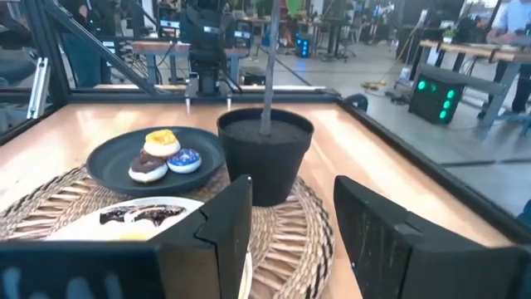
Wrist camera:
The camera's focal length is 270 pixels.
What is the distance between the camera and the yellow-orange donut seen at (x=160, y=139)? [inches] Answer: 15 in
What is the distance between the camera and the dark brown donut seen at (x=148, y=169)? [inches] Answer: 14 in
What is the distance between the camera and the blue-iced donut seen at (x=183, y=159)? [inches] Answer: 16 in
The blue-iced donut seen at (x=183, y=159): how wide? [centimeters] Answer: 5 cm
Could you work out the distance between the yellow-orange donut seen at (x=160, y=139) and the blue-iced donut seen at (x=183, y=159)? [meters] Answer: 0.04 m
